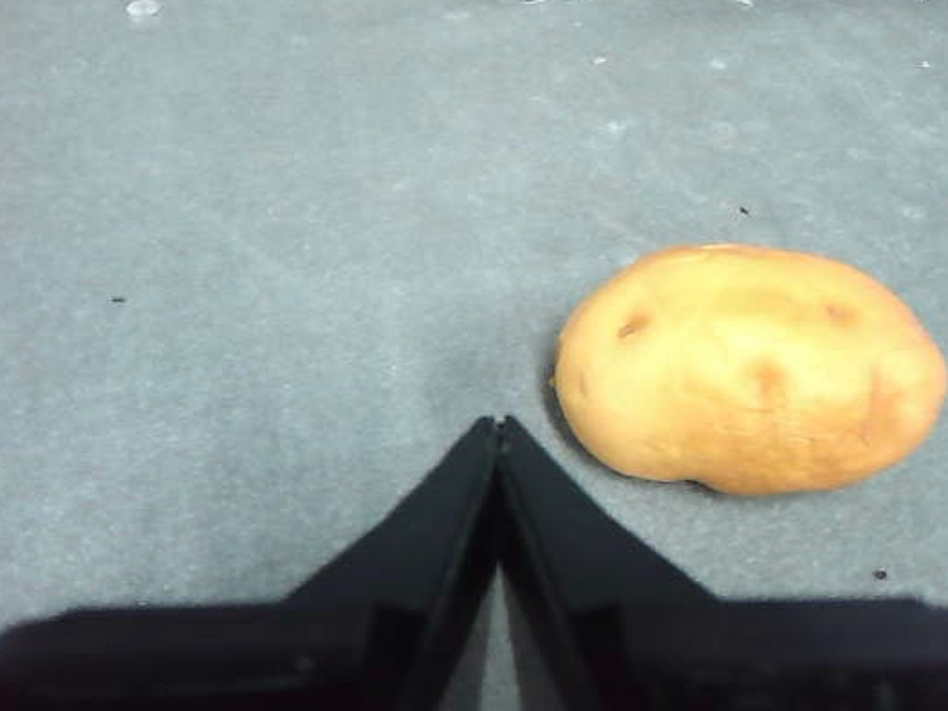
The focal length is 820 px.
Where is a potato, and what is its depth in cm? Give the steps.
Location: (750, 369)
Endpoints: (557, 345), (944, 396)
Size in pixels = sqrt((944 - 557)^2 + (396 - 345)^2) = 390 px
Real size: about 9.3 cm
Distance = focal length * real size / size in pixels = 820 * 9.3 / 390 = 19.6 cm
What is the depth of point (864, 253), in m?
0.292
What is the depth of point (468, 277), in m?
0.275
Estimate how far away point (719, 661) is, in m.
0.052
